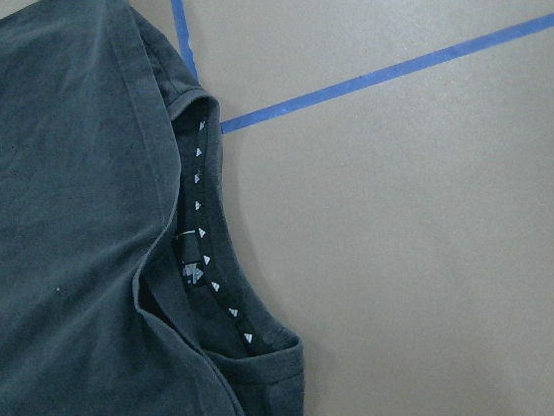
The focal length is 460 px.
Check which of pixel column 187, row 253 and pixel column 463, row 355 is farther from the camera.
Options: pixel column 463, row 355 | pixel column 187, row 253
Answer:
pixel column 187, row 253
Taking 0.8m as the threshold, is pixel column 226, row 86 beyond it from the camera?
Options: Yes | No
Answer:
No
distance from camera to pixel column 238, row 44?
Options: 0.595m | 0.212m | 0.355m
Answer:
0.355m
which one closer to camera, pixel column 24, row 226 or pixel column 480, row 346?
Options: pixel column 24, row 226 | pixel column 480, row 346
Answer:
pixel column 480, row 346
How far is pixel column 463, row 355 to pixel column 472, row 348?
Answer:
0.006m
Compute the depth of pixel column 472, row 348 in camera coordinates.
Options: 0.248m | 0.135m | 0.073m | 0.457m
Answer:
0.248m
